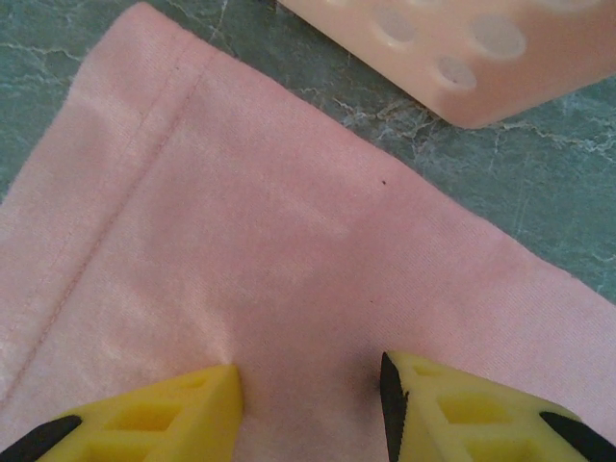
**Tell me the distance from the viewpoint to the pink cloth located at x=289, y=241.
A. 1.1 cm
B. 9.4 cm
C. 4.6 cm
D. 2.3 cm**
B

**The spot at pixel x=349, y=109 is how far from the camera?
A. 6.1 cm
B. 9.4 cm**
B

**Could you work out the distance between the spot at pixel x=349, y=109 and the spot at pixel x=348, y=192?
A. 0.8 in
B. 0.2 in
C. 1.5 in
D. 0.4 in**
A

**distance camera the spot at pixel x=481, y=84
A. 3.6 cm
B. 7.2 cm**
B

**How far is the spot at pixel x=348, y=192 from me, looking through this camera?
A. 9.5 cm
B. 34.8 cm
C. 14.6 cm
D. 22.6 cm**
A

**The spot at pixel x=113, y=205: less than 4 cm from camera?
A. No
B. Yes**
A

